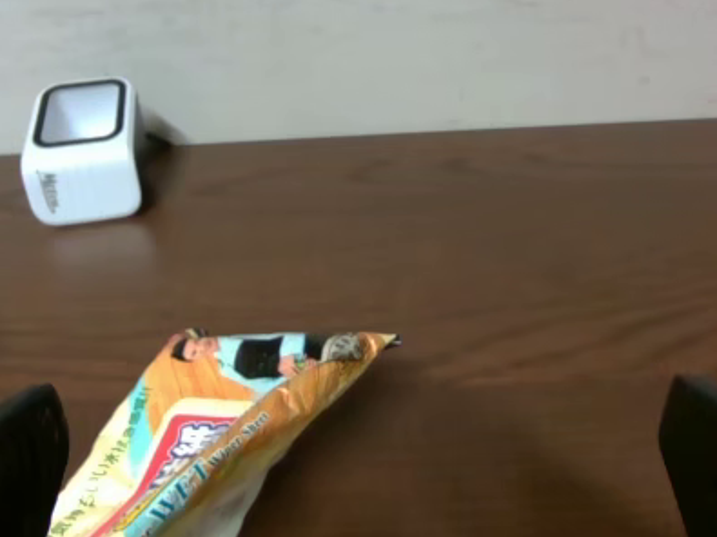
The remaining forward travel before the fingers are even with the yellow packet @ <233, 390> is 129 mm.
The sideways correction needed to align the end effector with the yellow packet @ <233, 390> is 53 mm to the left.
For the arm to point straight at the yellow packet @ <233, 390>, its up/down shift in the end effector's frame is 100 mm down.
